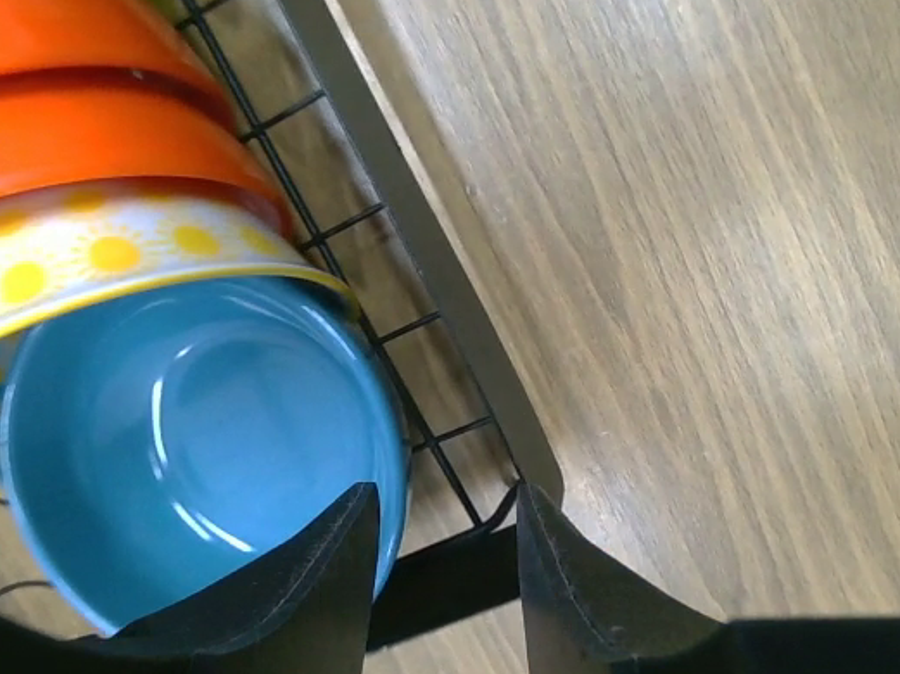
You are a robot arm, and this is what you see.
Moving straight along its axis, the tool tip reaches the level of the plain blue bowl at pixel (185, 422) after 60 mm.
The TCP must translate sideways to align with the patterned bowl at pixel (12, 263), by 80 mm left.
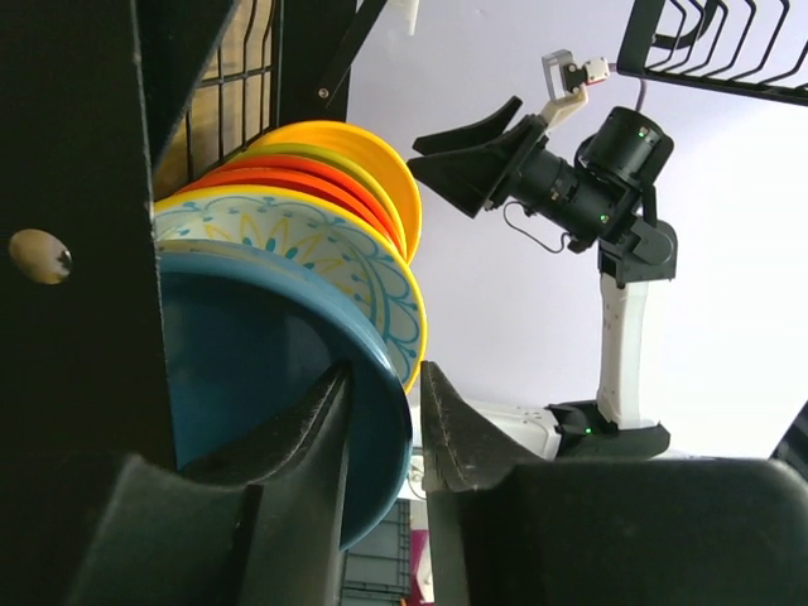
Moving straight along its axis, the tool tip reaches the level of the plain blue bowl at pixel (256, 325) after 14 mm.
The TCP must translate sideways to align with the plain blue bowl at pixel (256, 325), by 41 mm left.
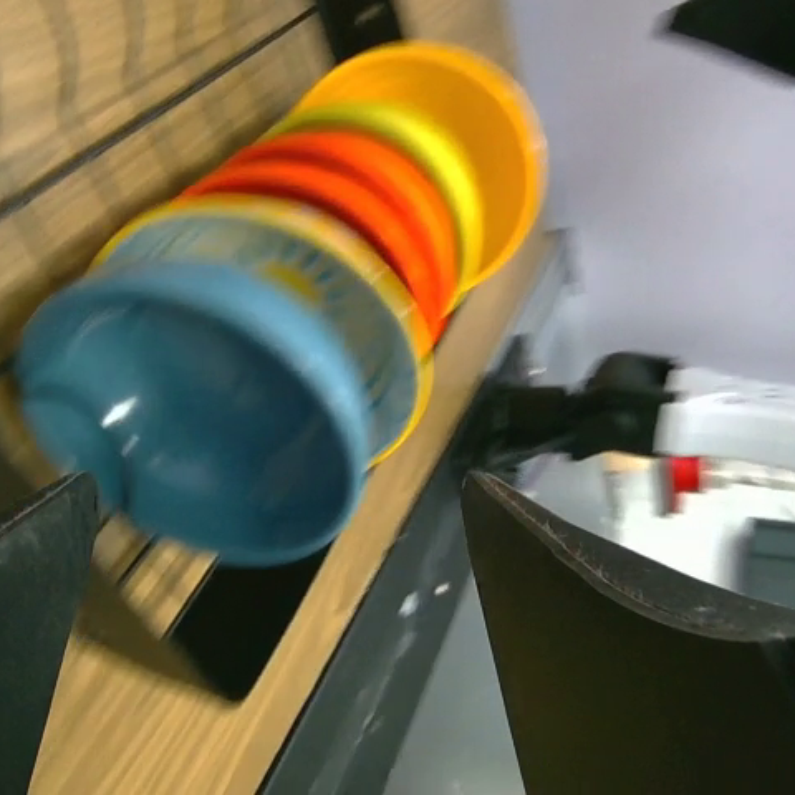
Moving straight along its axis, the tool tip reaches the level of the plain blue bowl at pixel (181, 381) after 66 mm.
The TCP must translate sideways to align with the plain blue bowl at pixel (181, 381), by 36 mm left.
